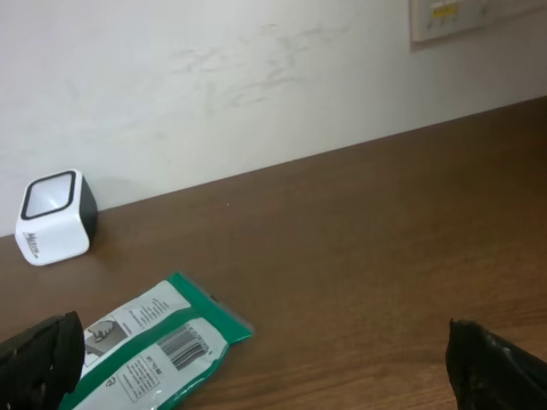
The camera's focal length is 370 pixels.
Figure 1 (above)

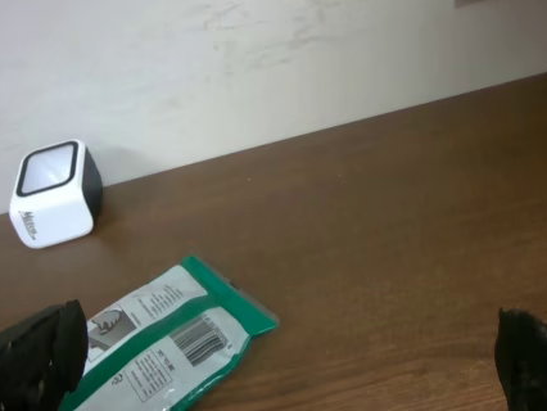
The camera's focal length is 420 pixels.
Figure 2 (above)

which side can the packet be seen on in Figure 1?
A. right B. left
B
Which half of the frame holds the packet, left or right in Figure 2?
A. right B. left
B
